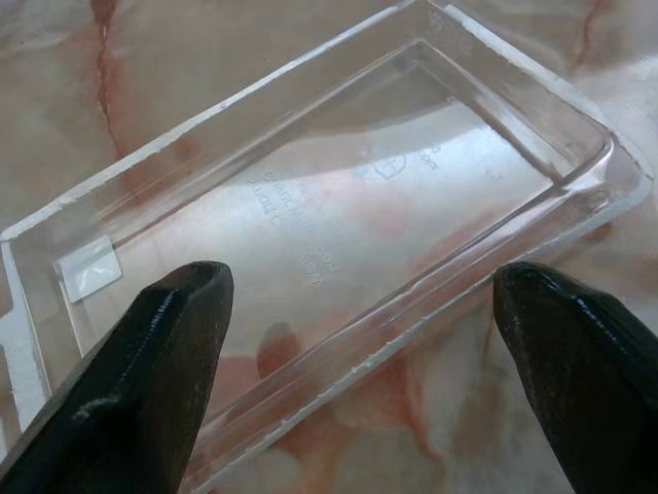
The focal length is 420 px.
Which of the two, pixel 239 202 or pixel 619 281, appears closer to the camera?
pixel 619 281

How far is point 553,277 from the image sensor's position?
82 mm

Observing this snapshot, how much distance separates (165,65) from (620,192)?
0.184 m

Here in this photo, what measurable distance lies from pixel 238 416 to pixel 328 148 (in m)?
0.091

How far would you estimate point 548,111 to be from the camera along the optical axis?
13.6 cm

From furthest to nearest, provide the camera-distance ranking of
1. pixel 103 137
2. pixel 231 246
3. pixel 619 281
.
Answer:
pixel 103 137 → pixel 231 246 → pixel 619 281

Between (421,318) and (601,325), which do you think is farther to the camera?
(421,318)

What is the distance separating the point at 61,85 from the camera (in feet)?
0.637

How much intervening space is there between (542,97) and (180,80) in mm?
143

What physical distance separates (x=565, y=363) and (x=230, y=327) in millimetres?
88

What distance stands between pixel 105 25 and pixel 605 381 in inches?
9.95

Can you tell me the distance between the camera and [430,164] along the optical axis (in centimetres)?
13.6

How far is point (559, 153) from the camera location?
0.129 m

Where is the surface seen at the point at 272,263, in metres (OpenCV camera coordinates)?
(-0.019, 0.006, 0.131)

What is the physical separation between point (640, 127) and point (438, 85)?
0.212ft

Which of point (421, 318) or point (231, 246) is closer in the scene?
point (421, 318)

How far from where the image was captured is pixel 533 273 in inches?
3.40

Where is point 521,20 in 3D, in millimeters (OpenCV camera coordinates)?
(71, -85, 156)

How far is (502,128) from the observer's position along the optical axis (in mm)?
137

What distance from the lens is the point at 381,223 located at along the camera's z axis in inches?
5.12

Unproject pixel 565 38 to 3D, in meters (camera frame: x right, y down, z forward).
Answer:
(0.084, -0.075, 0.149)

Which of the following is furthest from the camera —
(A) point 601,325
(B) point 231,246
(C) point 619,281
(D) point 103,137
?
(D) point 103,137

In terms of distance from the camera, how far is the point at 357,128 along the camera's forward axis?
0.148 metres
